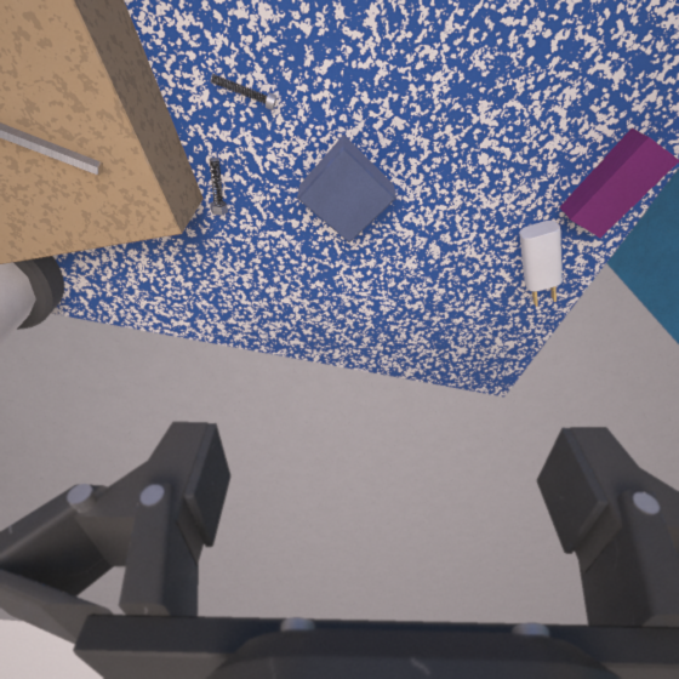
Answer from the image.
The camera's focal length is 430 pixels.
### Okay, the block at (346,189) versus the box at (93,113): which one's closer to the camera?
The box sits closer.

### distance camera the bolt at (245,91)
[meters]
Around 0.225 m.

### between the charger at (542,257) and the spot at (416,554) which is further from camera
The spot at (416,554).

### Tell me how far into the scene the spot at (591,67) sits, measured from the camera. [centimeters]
The depth is 22.1 cm.

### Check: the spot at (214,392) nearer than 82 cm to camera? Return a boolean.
False

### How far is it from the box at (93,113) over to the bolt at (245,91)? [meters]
0.075 m

